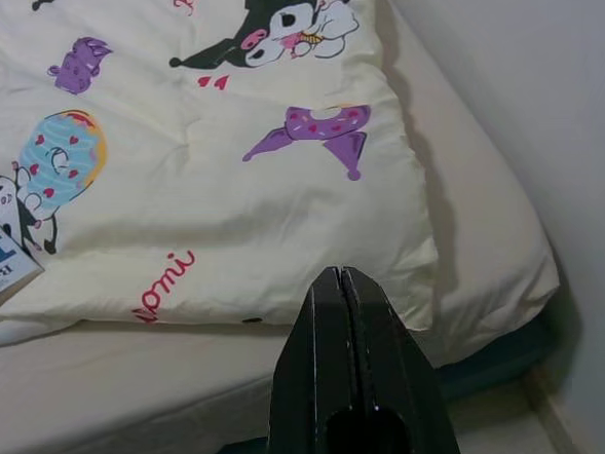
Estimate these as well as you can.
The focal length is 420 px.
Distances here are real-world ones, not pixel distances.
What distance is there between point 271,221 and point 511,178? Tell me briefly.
My estimate is 279 millimeters.

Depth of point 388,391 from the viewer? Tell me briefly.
Somewhere near 68 millimeters.

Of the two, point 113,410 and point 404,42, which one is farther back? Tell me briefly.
Probably point 404,42.

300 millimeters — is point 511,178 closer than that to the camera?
Nope

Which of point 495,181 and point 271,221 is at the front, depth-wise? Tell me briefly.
Point 271,221, by the look of it.

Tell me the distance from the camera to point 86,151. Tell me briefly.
Point 86,151 sits about 490 millimeters away.

